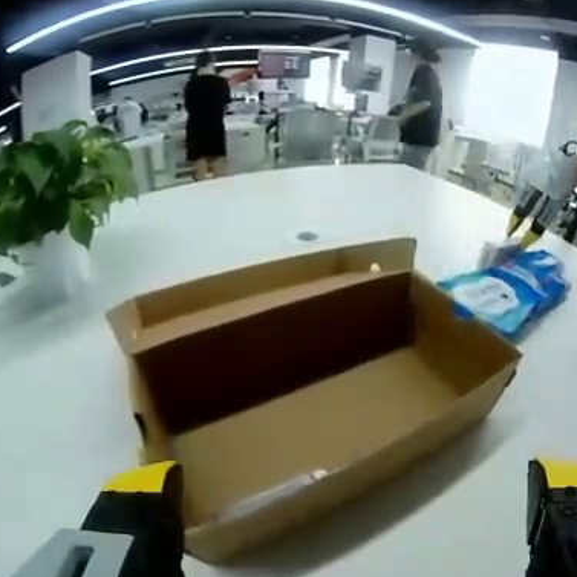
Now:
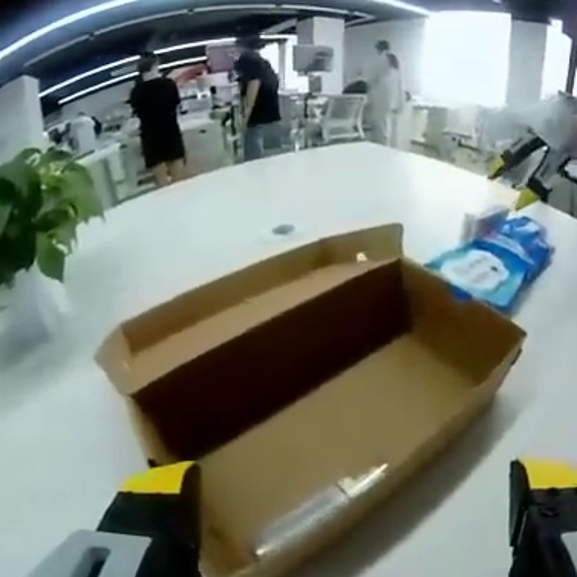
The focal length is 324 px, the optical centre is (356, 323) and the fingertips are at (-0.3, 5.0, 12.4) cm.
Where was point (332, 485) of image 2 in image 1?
[306, 473]
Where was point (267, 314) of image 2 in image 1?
[272, 304]
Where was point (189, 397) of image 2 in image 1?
[187, 368]
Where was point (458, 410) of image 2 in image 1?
[438, 416]
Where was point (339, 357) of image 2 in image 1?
[338, 358]
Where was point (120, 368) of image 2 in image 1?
[128, 334]
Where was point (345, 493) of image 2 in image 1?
[313, 479]
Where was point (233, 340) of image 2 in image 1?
[236, 321]
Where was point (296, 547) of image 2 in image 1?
[250, 519]
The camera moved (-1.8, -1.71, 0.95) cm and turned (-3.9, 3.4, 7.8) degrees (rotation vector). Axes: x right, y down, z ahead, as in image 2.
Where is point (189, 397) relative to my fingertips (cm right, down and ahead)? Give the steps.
Match in image 1: (187, 368)
Lens distortion: noticeable, but triangulation still works here
Corrected for the turn = (187, 368) rotated by (3.9, -3.4, -7.8) degrees = (170, 371)
Parallax in y = 371 - 397 = -26 px
Pixels from centre = 371 - 323 = 48 px
Depth = (focal length * move down - pixels from centre * move ahead) / parallax = (324 * (-1.71) - 48 * 0.95) / (-26) = (-554.04 - 45.6) / (-26) = -599.64 / (-26) = 23.1 cm
Right of the camera ~ -13.4 cm
Down from the camera ~ 5.9 cm
Offset = (right, down, depth) - fingertips = (-13.4, 5.9, 23.1) - (-0.3, 5.0, 12.4) = (-13.1, 0.9, 10.7) cm
Would closing now pinch that exact spot? no
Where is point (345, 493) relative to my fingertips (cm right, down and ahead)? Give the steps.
Match in image 1: (313, 479)
Lens distortion: noticeable, but triangulation still works here
Corrected for the turn = (313, 479) rotated by (3.9, -3.4, -7.8) degrees = (315, 459)
Parallax in y = 459 - 493 = -34 px
Pixels from centre = 459 - 323 = 136 px
Depth = (focal length * move down - pixels from centre * move ahead) / parallax = (324 * (-1.71) - 136 * 0.95) / (-34) = (-554.04 - 129.2) / (-34) = -683.24 / (-34) = 20.1 cm
Right of the camera ~ -0.8 cm
Down from the camera ~ 11.7 cm
Offset = (right, down, depth) - fingertips = (-0.8, 11.7, 20.1) - (-0.3, 5.0, 12.4) = (-0.5, 6.7, 7.7) cm
Would closing now pinch that exact spot? no
